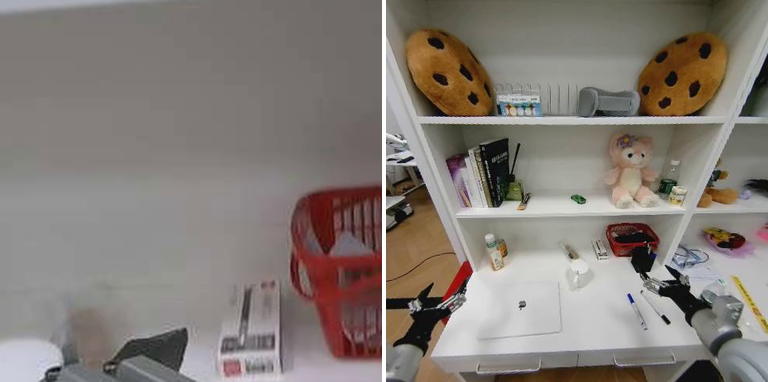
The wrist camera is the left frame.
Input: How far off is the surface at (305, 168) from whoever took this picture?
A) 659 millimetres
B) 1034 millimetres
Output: A
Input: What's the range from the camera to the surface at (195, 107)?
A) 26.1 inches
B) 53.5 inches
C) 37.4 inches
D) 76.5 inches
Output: A
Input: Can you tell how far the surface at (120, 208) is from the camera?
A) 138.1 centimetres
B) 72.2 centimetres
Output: B
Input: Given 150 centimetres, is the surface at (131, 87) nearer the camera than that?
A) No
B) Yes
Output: B
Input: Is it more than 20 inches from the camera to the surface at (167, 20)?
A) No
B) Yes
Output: B
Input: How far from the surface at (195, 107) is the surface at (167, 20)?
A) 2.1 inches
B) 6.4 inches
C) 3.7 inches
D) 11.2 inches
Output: C
